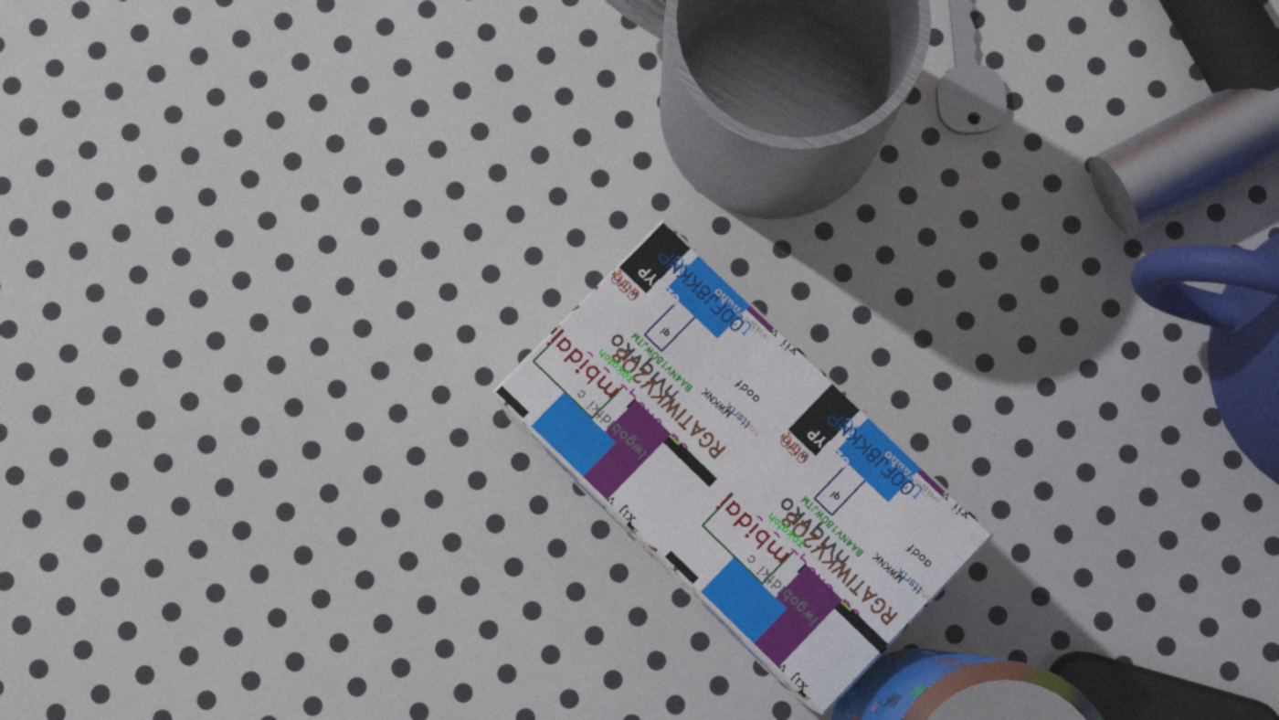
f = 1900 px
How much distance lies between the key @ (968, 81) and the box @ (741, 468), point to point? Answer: 161 millimeters
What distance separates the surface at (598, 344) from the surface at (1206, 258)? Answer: 159 millimeters
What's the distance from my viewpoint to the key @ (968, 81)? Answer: 578 millimeters
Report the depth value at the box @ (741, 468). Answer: 489 millimeters
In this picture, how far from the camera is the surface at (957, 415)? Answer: 569 millimeters
